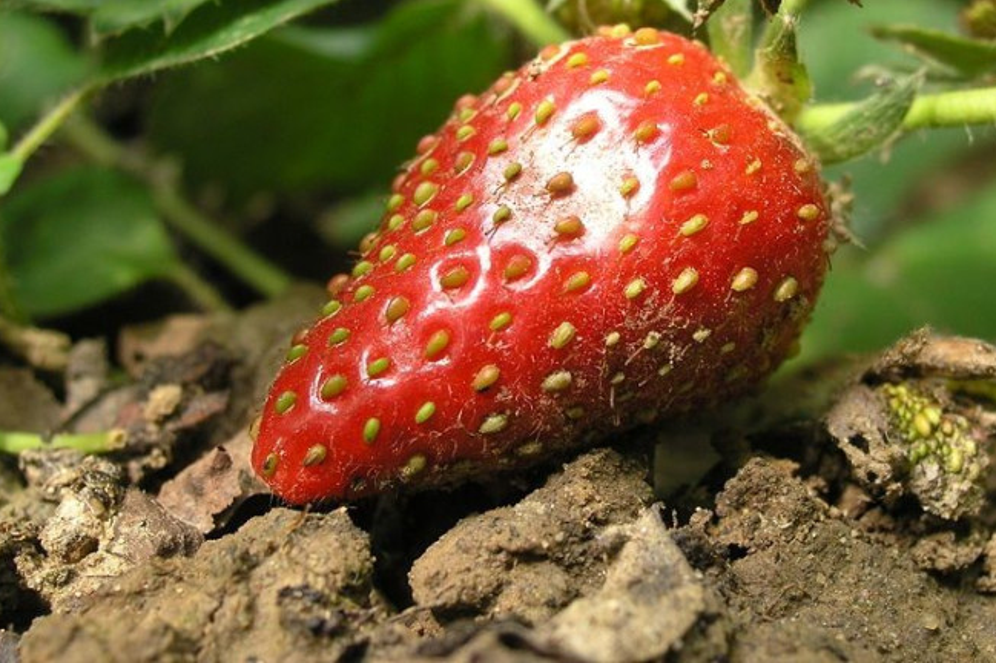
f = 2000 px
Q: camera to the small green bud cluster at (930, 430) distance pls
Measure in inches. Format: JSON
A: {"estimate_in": 4.8}
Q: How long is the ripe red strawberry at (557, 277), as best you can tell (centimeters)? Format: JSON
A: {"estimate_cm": 3.7}
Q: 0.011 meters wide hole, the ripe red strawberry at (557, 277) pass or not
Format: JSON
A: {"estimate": false}
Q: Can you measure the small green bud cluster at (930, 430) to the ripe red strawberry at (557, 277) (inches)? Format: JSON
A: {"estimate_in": 1.0}
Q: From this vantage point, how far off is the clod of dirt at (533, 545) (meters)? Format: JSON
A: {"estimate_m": 0.111}
